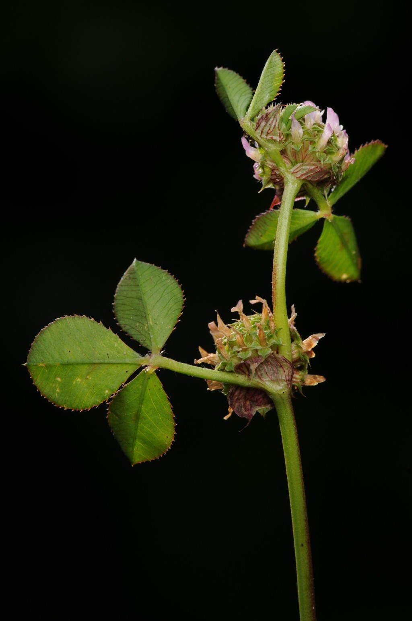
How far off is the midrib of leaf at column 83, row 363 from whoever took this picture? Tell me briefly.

Depth: 10.9 cm.

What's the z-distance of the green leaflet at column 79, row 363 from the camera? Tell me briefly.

10.9 cm.

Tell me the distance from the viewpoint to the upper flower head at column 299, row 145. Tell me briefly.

Depth: 10.9 cm.

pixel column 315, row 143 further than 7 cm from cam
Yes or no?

yes

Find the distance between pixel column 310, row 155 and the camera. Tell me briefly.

Somewhere near 11.0 cm.

